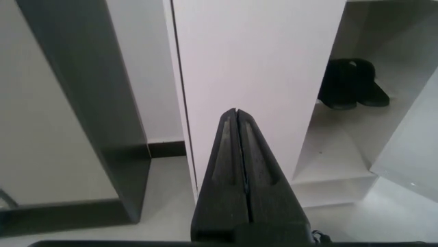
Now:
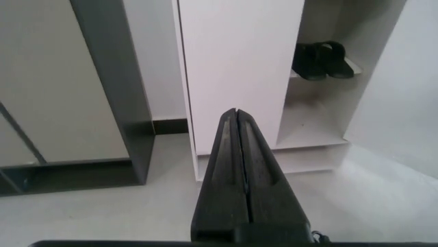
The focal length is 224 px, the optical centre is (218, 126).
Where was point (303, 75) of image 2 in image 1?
[327, 102]
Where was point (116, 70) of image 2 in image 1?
[100, 97]
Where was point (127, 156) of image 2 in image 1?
[117, 195]
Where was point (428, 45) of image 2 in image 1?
out of view
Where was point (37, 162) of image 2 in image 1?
[7, 207]
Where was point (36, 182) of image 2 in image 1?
[12, 221]
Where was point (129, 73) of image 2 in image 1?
[119, 96]
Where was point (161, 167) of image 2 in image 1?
[158, 199]
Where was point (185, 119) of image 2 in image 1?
[183, 142]
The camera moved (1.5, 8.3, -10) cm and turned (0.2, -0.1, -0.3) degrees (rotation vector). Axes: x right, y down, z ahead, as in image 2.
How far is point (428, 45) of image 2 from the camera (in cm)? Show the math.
Same point in image 1: out of view, so can't triangulate
Estimated depth ≈ 45.1 cm
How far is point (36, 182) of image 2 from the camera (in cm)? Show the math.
Same point in image 1: (12, 221)
Lens distortion: small
Without the rotation = (12, 221) rotated by (-0.2, 0.1, 0.3) degrees = (12, 221)
Parallax in y = 221 − 182 = 39 px
Pixels from centre = 221 − 126 = 95 px
Depth = (focal length × move down − pixels from centre × move ahead) / parallax = (224 × 8.3 − 95 × (-10)) / 39 = (1859.2 − (-950)) / 39 = 2809.2 / 39 = 72.0 cm
